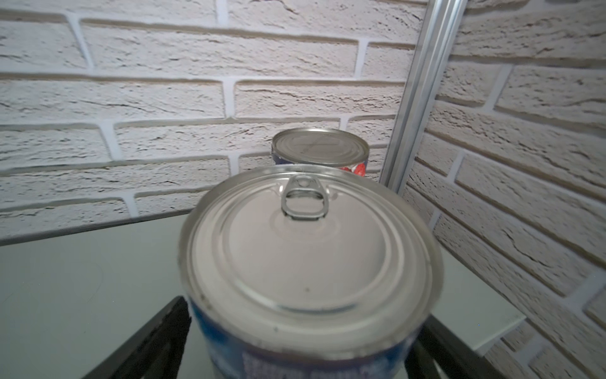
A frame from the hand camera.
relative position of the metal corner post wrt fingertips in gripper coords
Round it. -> right 20 cm; up 5 cm; forward 29 cm
